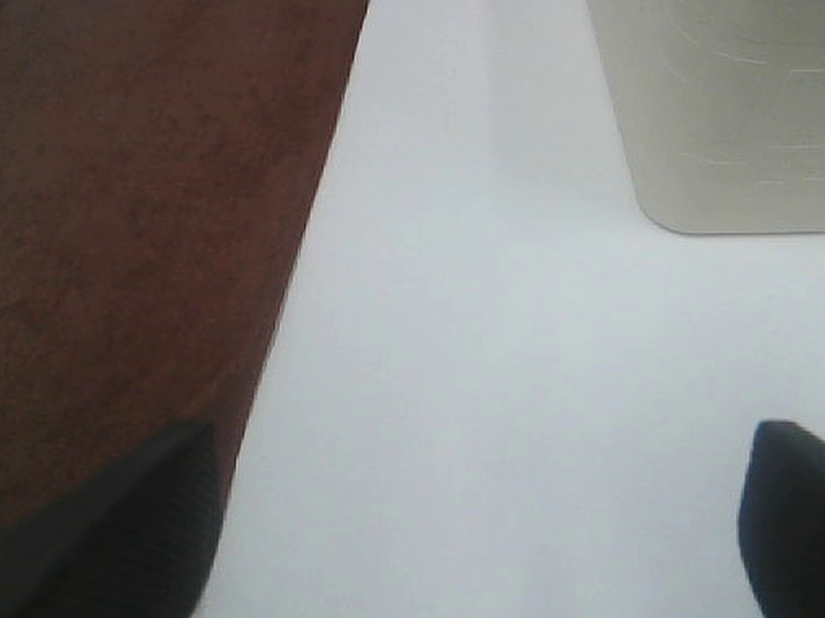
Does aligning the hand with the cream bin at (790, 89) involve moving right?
yes
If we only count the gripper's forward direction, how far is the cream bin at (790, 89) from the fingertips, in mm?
Roughly 264mm.
